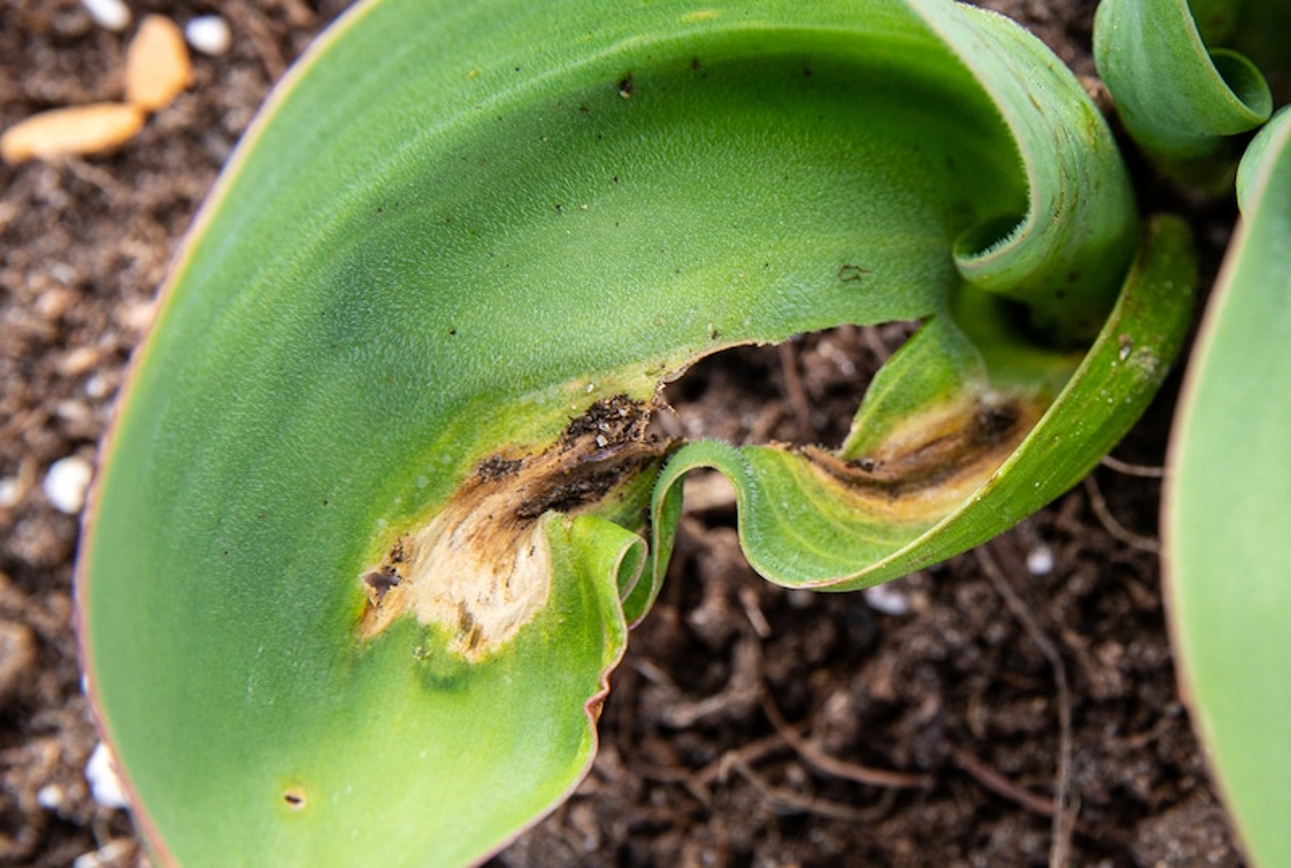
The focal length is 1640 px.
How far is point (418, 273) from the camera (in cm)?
12.6
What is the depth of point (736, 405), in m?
0.168
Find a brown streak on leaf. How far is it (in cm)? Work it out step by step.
Position in the image: (504, 531)
Edges: (362, 638), (649, 408)
Size in the image = sqrt((649 - 362)**2 + (638 - 408)**2) = 368 px
True size ~ 2.9 cm
Depth = focal length * true size / size in the image = 1640 * 2.9 / 368 = 12.9 cm
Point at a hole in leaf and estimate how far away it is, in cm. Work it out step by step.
Position in the image: (773, 389)
Edges: (657, 421), (915, 328)
Size in the image = sqrt((915 - 657)**2 + (421 - 328)**2) = 274 px
True size ~ 2.8 cm
Depth = focal length * true size / size in the image = 1640 * 2.8 / 274 = 16.8 cm
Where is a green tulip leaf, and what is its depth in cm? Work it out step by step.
Position in the image: (951, 455)
Edges: (660, 571), (1183, 334)
Size in the image = sqrt((1183 - 660)**2 + (571 - 334)**2) = 574 px
True size ~ 4.6 cm
Depth = focal length * true size / size in the image = 1640 * 4.6 / 574 = 13.1 cm
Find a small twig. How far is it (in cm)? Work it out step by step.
Position in the image: (833, 762)
Edges: (762, 709), (931, 784)
Size in the image = sqrt((931 - 762)**2 + (784 - 709)**2) = 185 px
True size ~ 1.8 cm
Depth = focal length * true size / size in the image = 1640 * 1.8 / 185 = 16.0 cm
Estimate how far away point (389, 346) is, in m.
0.127
